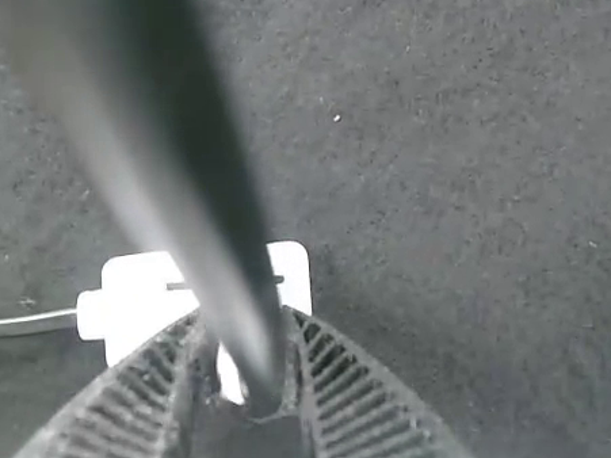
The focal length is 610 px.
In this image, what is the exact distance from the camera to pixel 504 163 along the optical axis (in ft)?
0.549

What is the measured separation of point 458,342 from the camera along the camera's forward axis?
0.166 metres

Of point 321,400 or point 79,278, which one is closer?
point 321,400

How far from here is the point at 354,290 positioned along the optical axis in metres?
0.164

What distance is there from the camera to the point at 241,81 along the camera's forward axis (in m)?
0.163

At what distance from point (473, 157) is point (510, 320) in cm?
4.4

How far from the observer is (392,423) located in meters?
0.091

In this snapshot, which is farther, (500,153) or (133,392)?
(500,153)

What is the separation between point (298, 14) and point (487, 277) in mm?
87

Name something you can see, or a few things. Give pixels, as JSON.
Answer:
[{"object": "black cord", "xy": [172, 170]}, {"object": "white plug", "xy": [137, 289]}]

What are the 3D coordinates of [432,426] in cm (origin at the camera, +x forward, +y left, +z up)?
(9.0, -1.8, -2.8)

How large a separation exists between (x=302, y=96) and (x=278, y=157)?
0.70 inches

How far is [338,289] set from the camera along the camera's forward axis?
0.163 meters

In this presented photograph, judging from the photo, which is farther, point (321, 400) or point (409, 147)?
point (409, 147)

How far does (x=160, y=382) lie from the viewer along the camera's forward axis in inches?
3.83

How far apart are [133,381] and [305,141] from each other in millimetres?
86

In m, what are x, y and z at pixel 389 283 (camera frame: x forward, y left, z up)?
(0.165, -0.022, -0.015)

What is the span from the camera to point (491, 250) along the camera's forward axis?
16.7 centimetres
